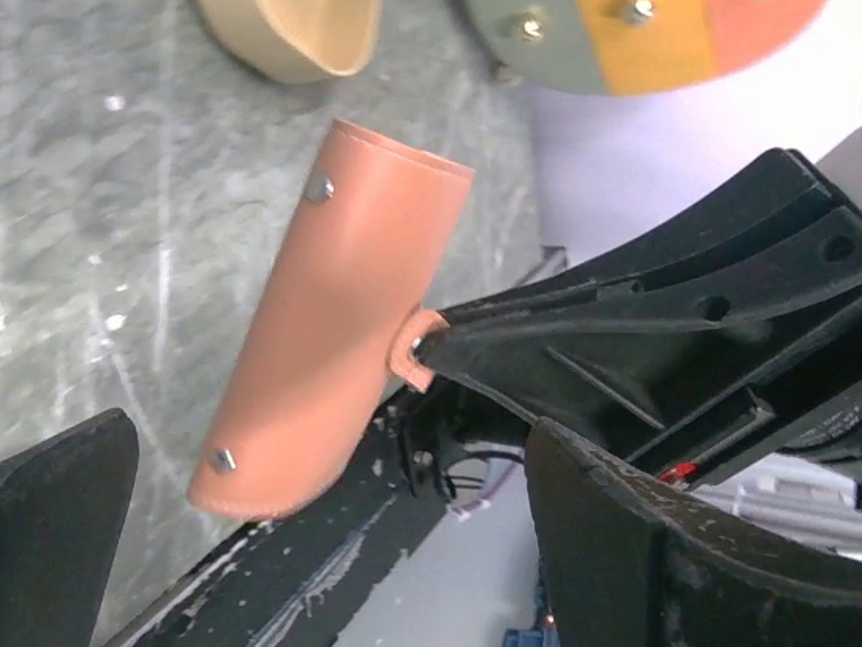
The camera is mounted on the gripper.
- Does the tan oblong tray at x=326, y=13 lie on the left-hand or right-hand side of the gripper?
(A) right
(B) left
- B
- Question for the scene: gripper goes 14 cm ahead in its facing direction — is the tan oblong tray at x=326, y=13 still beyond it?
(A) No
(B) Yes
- B
